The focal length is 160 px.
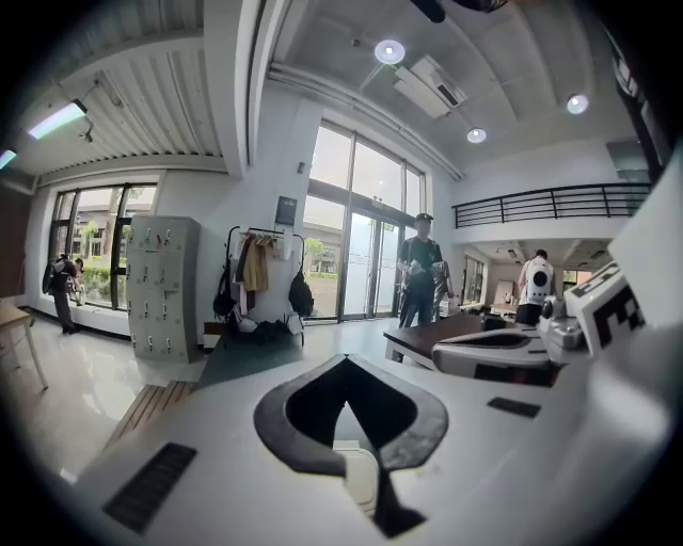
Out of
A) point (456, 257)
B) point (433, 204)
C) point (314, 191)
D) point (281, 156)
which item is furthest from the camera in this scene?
point (456, 257)

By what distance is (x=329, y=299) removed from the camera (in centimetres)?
310.6

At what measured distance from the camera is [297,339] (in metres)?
2.180

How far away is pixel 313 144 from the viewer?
243.7 centimetres

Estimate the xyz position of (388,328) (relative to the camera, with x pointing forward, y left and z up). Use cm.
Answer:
(299.8, -87.3, -110.5)

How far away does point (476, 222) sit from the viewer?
3947 millimetres

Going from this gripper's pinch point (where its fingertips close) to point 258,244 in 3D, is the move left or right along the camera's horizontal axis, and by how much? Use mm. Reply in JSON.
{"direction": "left", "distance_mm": 1088}

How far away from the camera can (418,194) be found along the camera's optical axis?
415.6 cm

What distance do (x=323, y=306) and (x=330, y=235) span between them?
54.70 inches

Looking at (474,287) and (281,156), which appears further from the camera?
(474,287)

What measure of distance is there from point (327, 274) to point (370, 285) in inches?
40.49

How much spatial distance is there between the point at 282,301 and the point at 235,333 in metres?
0.813

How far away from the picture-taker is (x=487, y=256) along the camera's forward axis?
6.249 metres

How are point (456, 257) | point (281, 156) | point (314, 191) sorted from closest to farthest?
point (281, 156), point (314, 191), point (456, 257)

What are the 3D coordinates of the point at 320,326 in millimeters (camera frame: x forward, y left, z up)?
(2814, 432, -983)

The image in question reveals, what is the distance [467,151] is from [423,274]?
5.212 meters

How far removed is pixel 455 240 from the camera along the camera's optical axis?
14.730ft

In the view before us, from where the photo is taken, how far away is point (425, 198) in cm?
412.7

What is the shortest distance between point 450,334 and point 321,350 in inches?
64.09

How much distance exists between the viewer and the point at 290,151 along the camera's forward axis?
7.444ft

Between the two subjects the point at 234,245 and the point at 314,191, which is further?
the point at 314,191

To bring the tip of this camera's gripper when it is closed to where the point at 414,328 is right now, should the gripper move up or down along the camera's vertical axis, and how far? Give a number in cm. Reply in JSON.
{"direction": "down", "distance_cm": 27.2}

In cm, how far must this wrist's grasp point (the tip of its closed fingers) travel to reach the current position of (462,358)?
10.0

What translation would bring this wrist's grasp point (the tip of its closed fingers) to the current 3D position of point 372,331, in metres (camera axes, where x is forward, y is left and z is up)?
(2.717, -0.515, -1.019)

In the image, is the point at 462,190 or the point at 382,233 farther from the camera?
the point at 462,190

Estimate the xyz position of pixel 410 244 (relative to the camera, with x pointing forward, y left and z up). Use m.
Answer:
(1.830, -0.789, 0.339)

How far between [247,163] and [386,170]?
3.155 m
